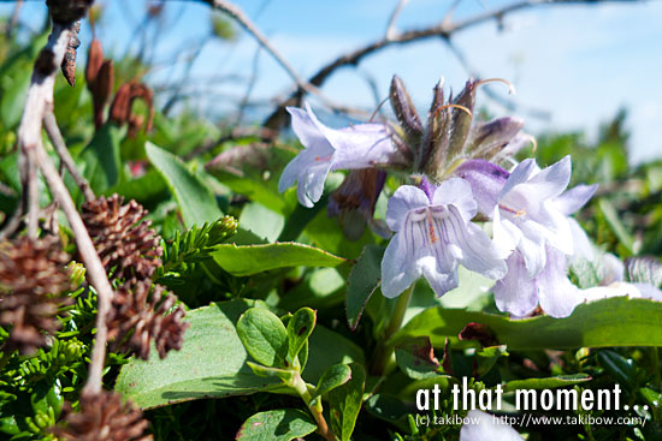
Question: How far does the oval green leaf at 271,257 lie from the point of view of this shot?
Answer: 25.0 centimetres

Question: depth check: the green leaf at 222,361 beyond the spot at 106,320?
Answer: yes

Question: is the flower cluster at 453,200 further away than 60 centimetres from cam
Answer: no

Question: Determine the distance from the green leaf at 222,361 to the flower cluster at 453,200.
Answer: 7.8 centimetres

Question: Which has the larger distance to the camera, the spot at 24,280 or the spot at 179,361?
Answer: the spot at 179,361

